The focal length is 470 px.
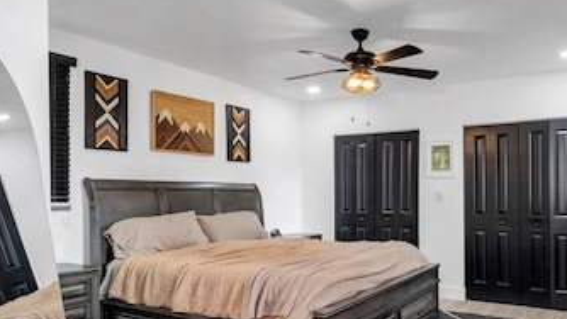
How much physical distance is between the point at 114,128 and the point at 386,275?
279cm

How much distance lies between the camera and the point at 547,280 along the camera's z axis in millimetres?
4571

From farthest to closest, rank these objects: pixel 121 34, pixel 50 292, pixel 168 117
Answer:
pixel 168 117 → pixel 121 34 → pixel 50 292

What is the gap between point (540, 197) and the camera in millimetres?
4720

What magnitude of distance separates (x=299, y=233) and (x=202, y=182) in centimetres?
178

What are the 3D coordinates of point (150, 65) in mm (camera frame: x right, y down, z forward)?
(-1248, -891, 4935)

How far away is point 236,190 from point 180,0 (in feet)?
8.48

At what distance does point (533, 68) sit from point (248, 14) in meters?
3.03

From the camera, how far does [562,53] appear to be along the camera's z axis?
4182 mm

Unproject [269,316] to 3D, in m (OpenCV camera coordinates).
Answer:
(-0.08, 0.97, 2.88)

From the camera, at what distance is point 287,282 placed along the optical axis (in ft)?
9.49

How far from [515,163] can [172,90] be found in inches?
147

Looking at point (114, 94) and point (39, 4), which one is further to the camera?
point (114, 94)

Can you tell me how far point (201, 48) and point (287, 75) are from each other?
3.76 ft

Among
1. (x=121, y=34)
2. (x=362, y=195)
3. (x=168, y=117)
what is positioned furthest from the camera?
(x=362, y=195)

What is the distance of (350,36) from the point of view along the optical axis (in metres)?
3.95

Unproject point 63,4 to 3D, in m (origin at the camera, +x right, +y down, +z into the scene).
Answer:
(-1.49, -1.06, 3.66)

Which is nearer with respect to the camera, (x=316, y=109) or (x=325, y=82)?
(x=325, y=82)

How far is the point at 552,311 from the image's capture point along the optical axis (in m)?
4.42

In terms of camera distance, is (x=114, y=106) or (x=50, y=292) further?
(x=114, y=106)

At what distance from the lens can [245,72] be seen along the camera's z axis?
17.3ft

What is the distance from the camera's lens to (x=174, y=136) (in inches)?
200

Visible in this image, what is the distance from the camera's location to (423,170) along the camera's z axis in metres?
5.62
